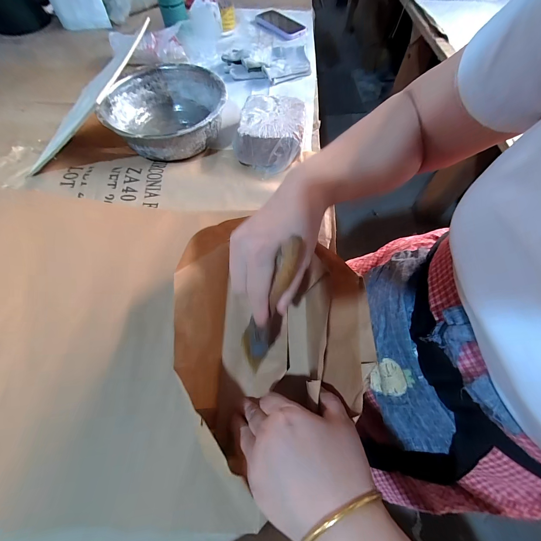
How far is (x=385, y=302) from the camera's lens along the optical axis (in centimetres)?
31.1

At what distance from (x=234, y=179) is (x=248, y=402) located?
350 millimetres

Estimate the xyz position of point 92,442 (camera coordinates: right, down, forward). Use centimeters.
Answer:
(-17.6, 16.9, 24.2)

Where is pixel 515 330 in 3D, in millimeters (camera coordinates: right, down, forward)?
(152, 37, 152)

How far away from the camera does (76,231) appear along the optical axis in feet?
1.139

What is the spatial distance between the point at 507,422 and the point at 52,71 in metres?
1.060

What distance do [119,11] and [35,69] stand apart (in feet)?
1.172

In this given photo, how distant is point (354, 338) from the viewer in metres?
0.242

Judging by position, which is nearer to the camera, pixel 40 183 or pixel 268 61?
pixel 40 183

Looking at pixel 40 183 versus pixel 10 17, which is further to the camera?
pixel 10 17

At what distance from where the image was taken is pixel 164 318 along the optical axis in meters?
0.317

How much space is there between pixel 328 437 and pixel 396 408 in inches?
6.07

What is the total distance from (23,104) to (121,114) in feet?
0.940

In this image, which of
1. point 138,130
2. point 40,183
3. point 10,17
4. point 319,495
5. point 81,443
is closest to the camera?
point 319,495

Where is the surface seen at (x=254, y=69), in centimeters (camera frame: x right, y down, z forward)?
(-3.8, -48.6, 59.3)

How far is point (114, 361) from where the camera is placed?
0.939 ft

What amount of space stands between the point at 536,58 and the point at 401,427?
0.353 m

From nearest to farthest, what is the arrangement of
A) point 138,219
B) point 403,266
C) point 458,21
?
1. point 403,266
2. point 138,219
3. point 458,21

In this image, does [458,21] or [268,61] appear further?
[458,21]

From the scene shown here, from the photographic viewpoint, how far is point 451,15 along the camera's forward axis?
109.7 centimetres

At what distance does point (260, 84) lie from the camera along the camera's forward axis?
1.964ft

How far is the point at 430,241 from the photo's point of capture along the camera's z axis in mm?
347

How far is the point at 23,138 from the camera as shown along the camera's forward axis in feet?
1.663
